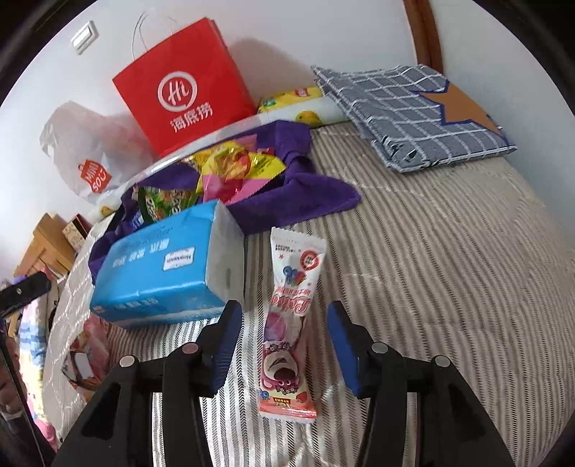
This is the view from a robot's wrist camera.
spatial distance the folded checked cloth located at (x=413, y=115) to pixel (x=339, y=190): 19.4cm
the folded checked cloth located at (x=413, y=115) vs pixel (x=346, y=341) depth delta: 15.2cm
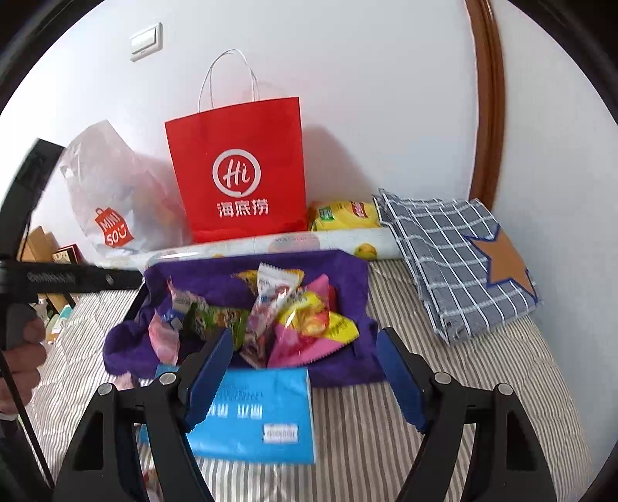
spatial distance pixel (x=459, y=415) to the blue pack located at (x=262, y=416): 15.1cm
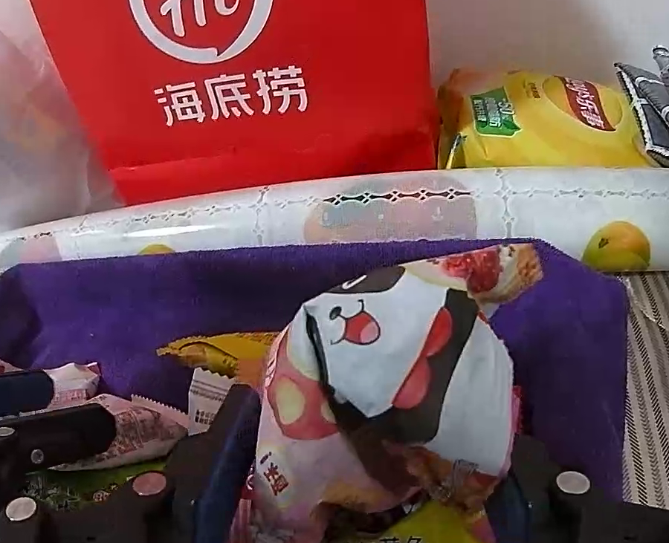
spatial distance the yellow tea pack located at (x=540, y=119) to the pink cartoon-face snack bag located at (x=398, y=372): 23.8cm
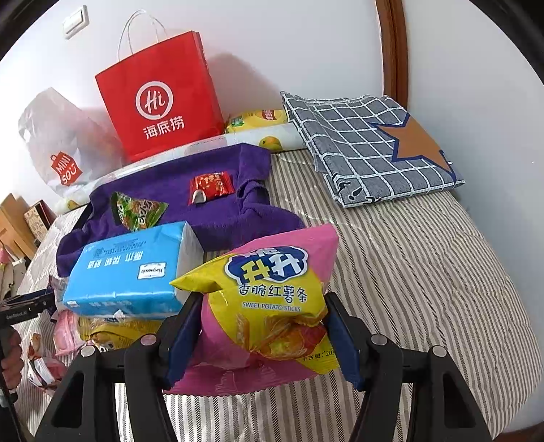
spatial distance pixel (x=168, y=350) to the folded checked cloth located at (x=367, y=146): 37.4cm
